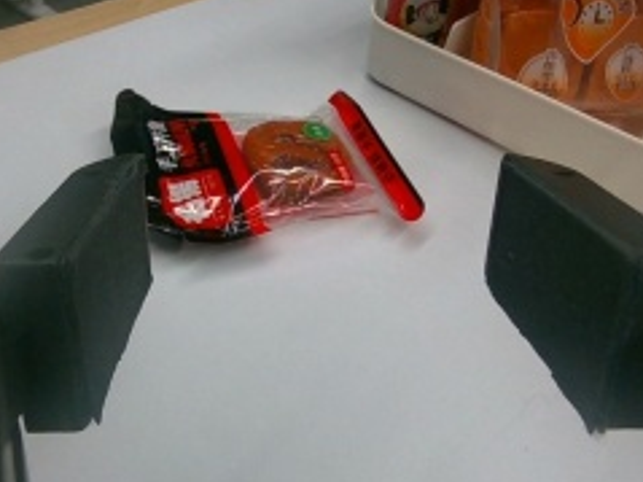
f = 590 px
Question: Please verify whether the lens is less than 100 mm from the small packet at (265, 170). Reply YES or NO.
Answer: NO

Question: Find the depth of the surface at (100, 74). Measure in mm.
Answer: 374 mm

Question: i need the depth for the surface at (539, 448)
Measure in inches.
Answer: 9.5 in

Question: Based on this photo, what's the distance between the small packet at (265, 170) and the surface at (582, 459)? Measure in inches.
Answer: 7.5 in

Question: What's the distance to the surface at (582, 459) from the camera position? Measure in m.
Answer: 0.241 m

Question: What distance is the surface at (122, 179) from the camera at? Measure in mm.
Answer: 92 mm

